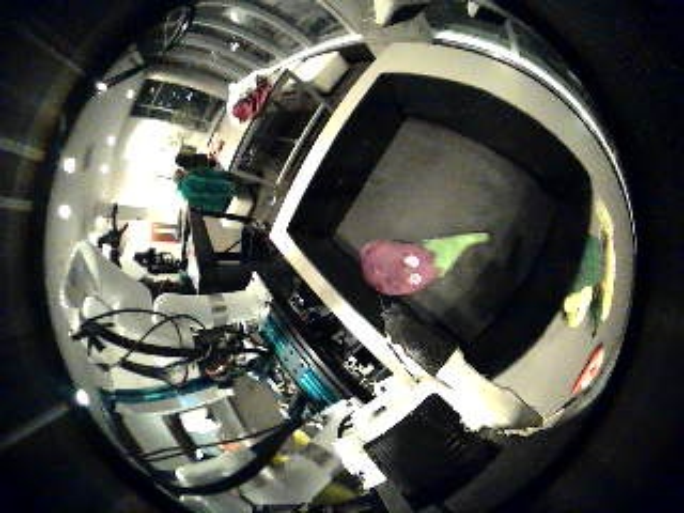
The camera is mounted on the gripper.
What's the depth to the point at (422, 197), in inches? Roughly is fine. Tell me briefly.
From the viewpoint of this photo, the point at (422, 197) is 11 in away.
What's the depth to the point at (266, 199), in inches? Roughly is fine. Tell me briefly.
From the viewpoint of this photo, the point at (266, 199) is 72 in away.
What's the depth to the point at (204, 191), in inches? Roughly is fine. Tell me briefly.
From the viewpoint of this photo, the point at (204, 191) is 58 in away.
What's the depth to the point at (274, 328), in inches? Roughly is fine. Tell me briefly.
From the viewpoint of this photo, the point at (274, 328) is 18 in away.
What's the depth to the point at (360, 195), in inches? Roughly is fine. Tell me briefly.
From the viewpoint of this photo, the point at (360, 195) is 14 in away.
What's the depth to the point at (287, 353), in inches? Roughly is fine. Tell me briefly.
From the viewpoint of this photo, the point at (287, 353) is 16 in away.
